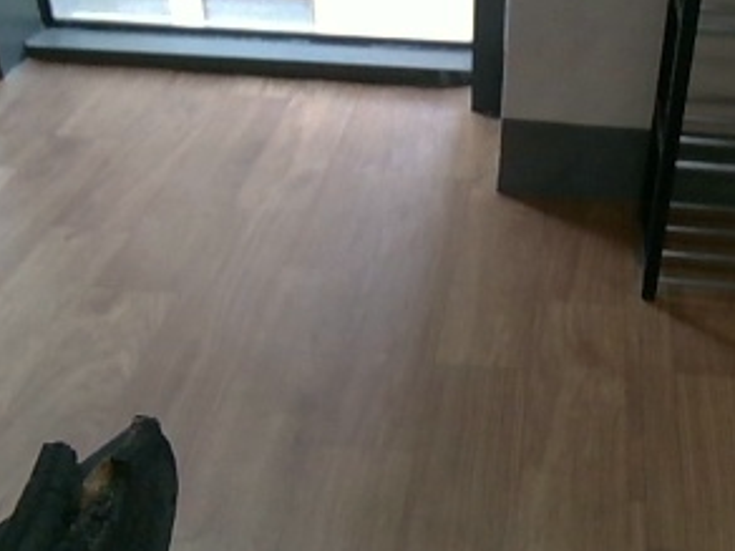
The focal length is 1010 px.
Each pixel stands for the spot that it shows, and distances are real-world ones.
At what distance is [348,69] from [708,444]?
936 mm

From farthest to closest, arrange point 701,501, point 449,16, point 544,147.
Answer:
point 449,16 → point 544,147 → point 701,501

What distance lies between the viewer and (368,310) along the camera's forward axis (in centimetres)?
112.4

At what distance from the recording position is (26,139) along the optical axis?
1.521 metres

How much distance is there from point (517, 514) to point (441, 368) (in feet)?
0.674

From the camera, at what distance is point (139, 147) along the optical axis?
4.860 ft

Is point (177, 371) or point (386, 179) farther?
point (386, 179)

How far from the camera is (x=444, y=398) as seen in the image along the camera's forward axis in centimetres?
99.9

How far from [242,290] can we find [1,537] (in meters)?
1.092

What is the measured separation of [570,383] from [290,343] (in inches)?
11.74

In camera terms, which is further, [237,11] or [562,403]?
[237,11]

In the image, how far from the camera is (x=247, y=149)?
1457 mm

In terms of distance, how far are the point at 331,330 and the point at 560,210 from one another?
1.192 feet

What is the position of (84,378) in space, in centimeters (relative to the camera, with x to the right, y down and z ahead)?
(-28.4, 10.4, 106.1)

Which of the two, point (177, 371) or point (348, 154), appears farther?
point (348, 154)

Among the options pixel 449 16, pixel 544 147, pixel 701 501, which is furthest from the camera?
pixel 449 16

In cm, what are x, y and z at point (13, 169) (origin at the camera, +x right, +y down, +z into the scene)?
(-48.4, -14.7, 144.2)

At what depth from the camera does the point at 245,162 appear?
56.25 inches

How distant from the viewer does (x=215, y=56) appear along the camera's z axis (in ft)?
5.541

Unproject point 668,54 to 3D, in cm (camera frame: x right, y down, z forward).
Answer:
(33.8, -24.9, 109.4)

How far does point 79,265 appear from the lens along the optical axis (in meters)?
1.235

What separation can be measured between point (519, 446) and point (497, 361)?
0.123 meters

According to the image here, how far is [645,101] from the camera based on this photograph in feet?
3.975
